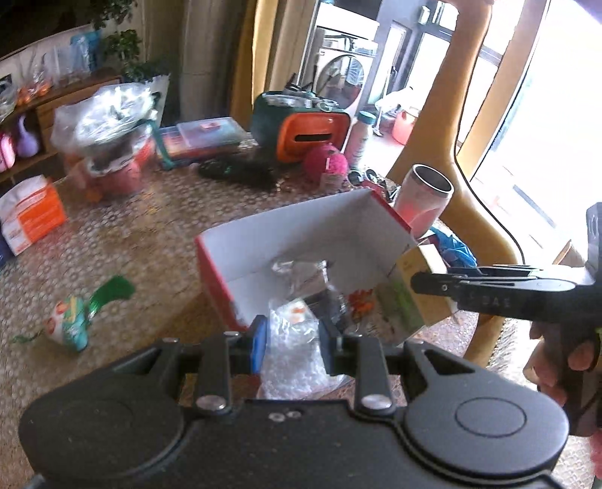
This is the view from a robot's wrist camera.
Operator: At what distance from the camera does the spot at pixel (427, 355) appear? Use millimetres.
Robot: 86 mm from the camera.
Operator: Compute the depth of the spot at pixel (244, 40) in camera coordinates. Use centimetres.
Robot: 112.0 cm or so.
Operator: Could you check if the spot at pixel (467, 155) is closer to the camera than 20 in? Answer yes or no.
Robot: no
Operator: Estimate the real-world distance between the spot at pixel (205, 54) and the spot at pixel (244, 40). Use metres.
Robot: Close to 0.297 m.
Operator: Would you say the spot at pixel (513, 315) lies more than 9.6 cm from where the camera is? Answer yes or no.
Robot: yes
